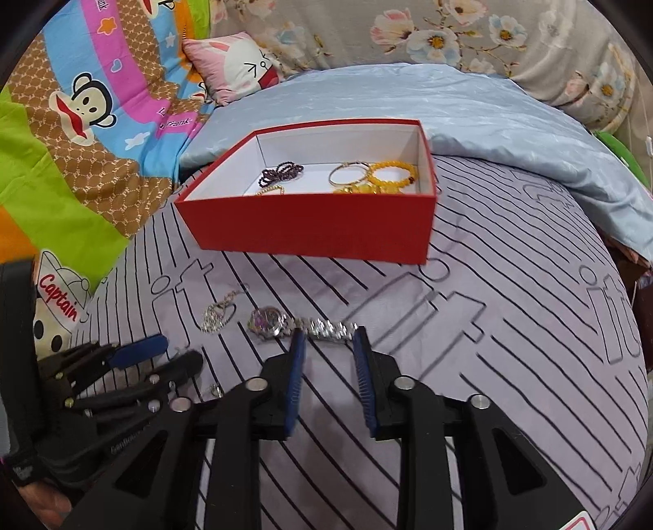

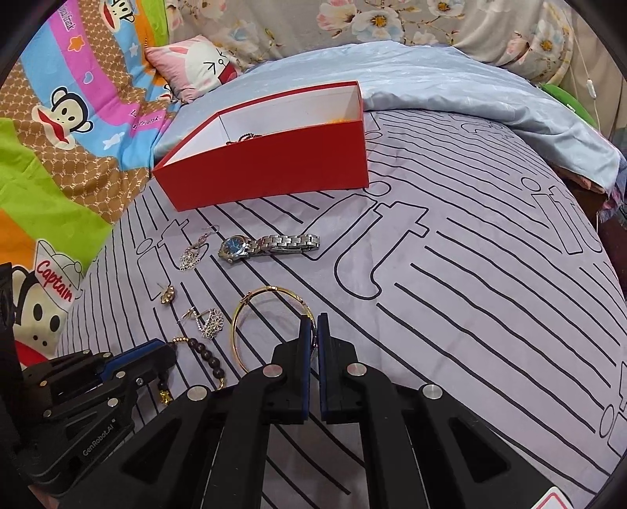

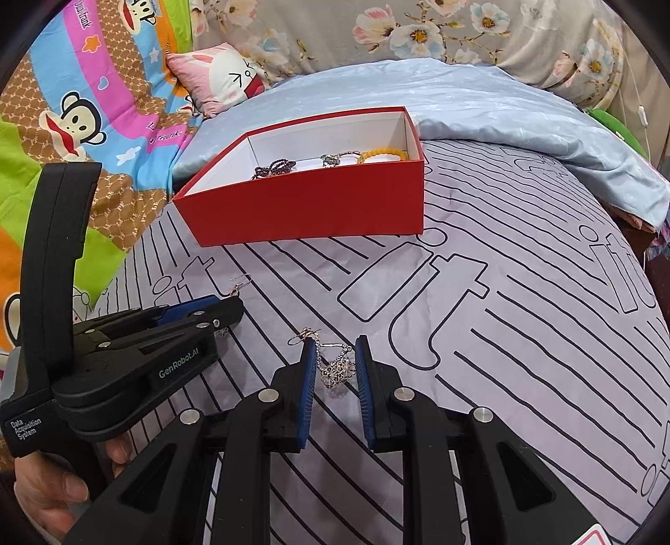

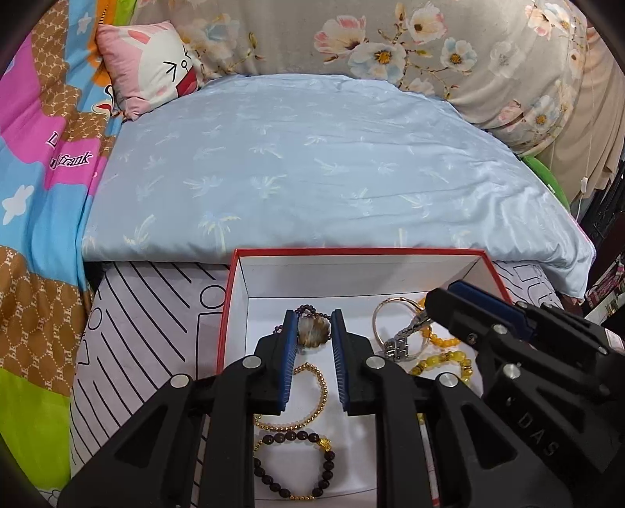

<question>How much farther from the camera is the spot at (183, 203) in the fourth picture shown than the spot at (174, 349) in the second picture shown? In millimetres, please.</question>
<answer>76</answer>
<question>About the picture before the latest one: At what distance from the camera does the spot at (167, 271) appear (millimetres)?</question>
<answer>244</answer>
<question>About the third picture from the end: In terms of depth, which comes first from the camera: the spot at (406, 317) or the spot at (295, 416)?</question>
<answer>spot at (295, 416)</answer>
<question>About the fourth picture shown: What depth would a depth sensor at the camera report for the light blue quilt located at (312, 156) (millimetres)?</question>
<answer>322</answer>
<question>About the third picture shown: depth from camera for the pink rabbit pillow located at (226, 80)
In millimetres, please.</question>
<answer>671</answer>
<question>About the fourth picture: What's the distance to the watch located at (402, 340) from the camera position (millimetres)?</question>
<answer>178</answer>
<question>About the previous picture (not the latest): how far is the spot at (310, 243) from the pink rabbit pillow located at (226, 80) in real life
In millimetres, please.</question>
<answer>918</answer>
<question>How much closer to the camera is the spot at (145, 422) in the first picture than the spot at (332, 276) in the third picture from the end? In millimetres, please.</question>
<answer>82</answer>
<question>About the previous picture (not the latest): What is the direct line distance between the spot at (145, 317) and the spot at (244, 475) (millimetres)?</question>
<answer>146</answer>
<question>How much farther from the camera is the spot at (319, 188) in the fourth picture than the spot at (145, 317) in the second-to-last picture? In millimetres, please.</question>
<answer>129</answer>
